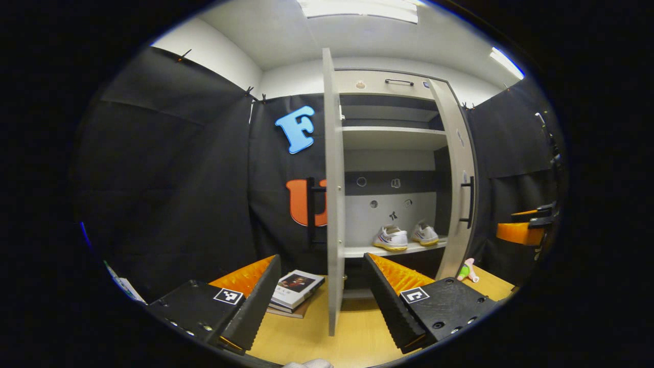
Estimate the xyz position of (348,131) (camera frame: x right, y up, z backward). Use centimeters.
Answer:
(7.2, 19.8, -49.2)

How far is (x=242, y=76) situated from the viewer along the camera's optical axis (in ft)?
3.35

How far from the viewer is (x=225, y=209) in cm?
71.1

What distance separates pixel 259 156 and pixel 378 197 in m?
0.73

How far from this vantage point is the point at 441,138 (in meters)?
0.48

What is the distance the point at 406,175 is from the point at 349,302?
0.71m

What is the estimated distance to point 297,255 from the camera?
923 mm

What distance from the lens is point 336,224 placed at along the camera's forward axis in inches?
8.47

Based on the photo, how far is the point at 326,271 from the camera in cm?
92.2

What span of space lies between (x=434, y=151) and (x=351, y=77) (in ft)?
1.84

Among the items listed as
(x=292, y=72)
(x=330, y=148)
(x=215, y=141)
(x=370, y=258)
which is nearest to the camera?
(x=370, y=258)

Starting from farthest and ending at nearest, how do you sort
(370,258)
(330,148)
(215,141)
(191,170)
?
(215,141) > (191,170) > (330,148) > (370,258)

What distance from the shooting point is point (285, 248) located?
3.027 ft

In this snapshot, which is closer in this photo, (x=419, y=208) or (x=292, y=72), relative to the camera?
(x=419, y=208)

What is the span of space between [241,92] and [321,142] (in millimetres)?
653

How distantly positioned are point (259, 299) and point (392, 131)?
1.836ft

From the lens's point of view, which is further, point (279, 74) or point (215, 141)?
point (279, 74)

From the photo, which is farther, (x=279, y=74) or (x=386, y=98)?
(x=279, y=74)

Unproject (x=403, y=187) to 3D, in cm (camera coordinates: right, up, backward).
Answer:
(37.1, -0.9, -71.8)

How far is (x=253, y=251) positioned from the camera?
33.59 inches

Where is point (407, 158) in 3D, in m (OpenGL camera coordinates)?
(0.397, 0.153, -0.719)

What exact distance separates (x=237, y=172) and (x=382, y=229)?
2.589ft

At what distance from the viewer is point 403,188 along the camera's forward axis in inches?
28.26
